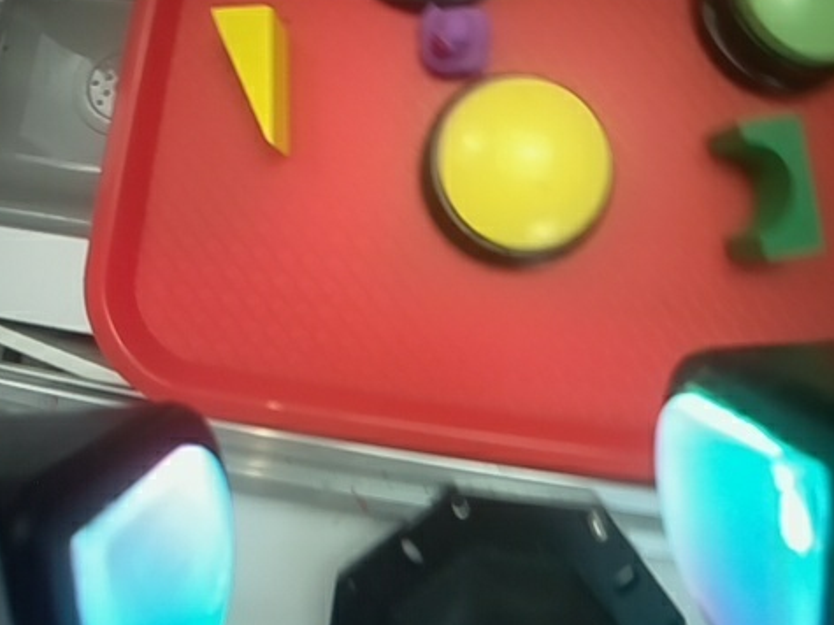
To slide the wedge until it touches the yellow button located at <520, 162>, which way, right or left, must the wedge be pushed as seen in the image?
right
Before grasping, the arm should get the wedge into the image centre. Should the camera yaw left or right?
left
